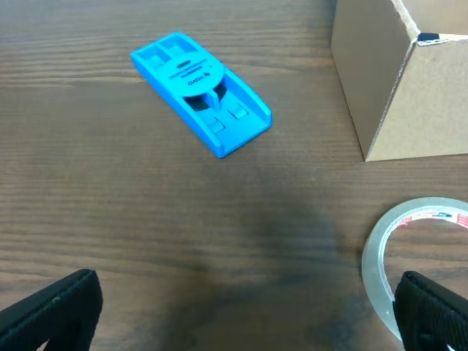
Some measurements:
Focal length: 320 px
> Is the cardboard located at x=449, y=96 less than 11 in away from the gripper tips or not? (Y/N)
Y
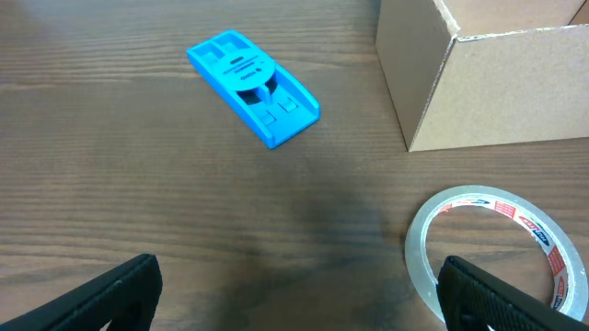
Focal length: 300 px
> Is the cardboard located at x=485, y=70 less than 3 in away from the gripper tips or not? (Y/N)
N
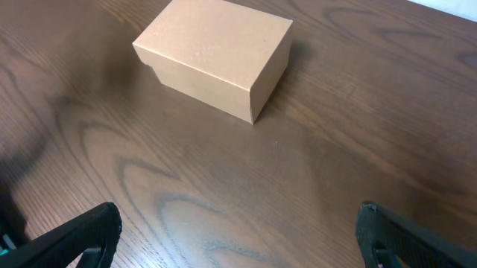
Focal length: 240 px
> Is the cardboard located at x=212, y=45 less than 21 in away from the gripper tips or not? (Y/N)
Y
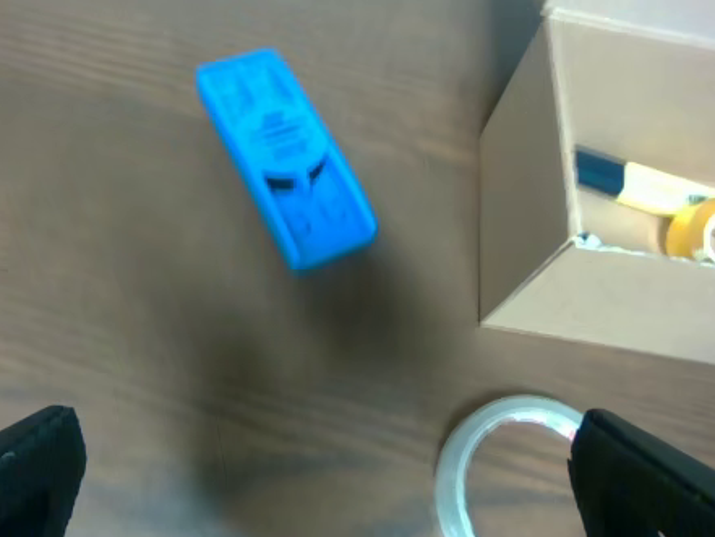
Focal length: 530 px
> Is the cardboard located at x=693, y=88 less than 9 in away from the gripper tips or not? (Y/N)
N
